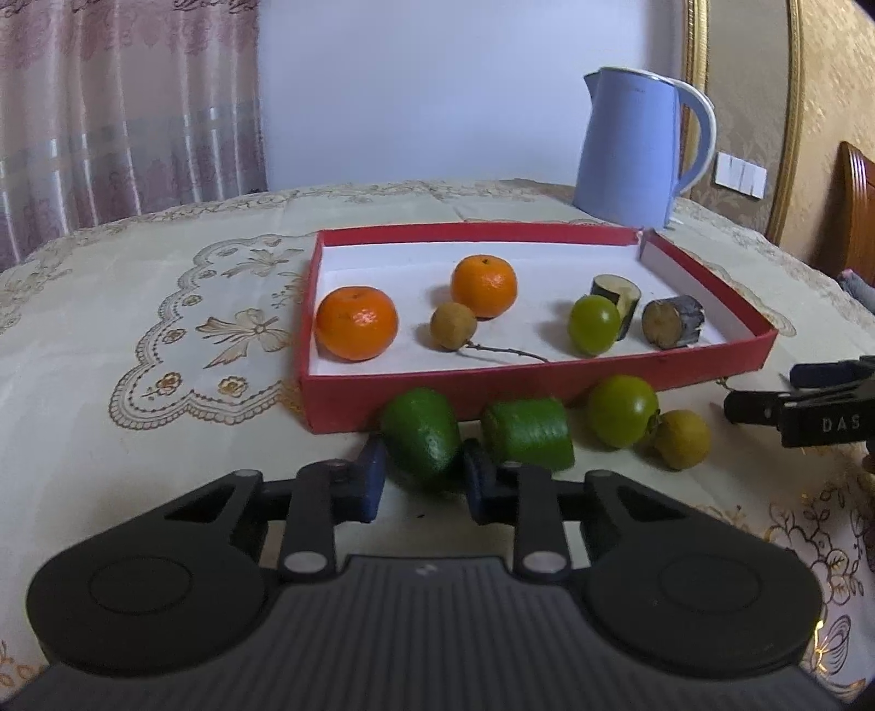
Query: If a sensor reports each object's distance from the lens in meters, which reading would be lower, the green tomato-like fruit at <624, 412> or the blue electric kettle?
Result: the green tomato-like fruit
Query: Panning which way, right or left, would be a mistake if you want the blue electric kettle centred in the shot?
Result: left
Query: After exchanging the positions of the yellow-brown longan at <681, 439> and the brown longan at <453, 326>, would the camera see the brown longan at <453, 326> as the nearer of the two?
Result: yes
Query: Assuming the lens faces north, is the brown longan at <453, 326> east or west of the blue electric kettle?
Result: west
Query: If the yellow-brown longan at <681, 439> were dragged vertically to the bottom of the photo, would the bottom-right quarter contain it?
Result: yes
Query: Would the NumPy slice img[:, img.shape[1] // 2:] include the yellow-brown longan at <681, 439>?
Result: yes
